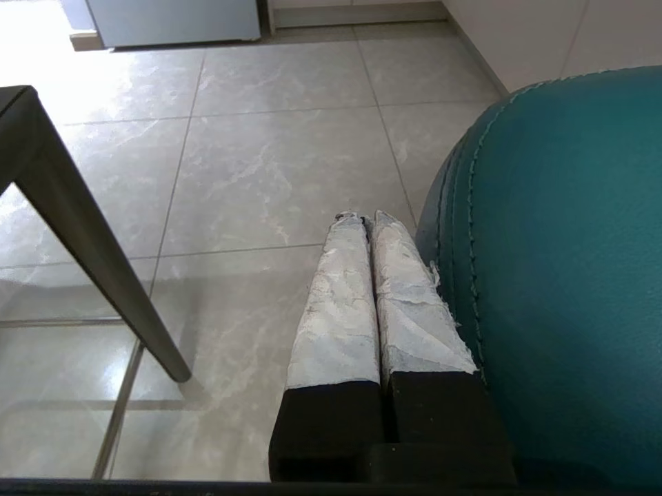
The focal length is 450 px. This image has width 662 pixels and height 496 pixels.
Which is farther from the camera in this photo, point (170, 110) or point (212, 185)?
point (170, 110)

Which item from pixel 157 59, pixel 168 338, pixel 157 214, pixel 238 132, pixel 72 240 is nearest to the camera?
pixel 72 240

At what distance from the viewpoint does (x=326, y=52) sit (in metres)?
1.707

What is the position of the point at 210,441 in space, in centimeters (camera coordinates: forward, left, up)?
(74.3, 20.3, -32.5)

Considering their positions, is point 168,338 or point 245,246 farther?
point 245,246

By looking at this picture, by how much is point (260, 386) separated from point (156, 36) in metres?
1.529

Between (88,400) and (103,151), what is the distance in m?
0.770

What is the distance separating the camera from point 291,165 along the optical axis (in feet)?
4.126

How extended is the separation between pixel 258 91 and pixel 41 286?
3.004ft

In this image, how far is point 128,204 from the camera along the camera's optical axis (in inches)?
44.82

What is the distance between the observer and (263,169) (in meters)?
1.239

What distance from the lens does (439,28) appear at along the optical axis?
1.845 m

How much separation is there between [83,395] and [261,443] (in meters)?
0.335

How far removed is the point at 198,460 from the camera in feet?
2.364

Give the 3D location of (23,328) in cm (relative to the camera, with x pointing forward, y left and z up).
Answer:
(86.8, 60.8, -16.0)

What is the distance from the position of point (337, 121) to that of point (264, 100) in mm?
260

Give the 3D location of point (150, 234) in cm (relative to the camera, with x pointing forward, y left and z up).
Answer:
(106.9, 43.4, 3.2)

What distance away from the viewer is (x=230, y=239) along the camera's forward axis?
3.471 feet

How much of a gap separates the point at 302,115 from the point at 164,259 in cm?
67.3

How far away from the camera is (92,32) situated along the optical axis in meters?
1.689

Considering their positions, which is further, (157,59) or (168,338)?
(157,59)

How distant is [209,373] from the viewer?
2.702 feet

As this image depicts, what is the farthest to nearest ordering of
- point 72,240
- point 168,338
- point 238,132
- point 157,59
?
point 157,59
point 238,132
point 168,338
point 72,240
